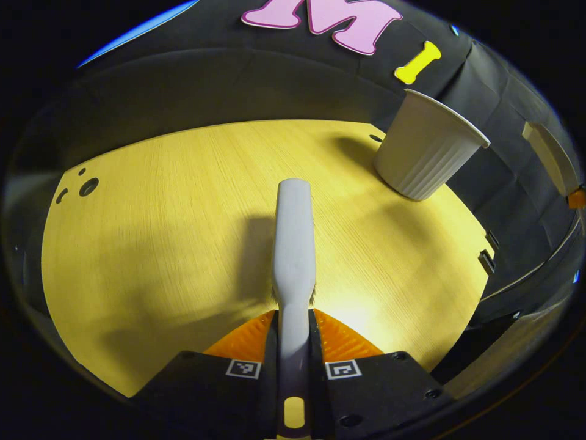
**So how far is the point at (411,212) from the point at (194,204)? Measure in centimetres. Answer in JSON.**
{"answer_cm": 43.6}

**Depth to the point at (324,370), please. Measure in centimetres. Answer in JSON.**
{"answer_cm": 6.3}

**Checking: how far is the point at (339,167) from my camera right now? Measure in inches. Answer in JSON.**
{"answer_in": 16.9}

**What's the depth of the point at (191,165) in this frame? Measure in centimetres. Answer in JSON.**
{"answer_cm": 32.5}

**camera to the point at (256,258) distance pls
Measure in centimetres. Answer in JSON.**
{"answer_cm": 24.5}

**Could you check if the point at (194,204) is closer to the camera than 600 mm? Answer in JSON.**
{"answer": true}

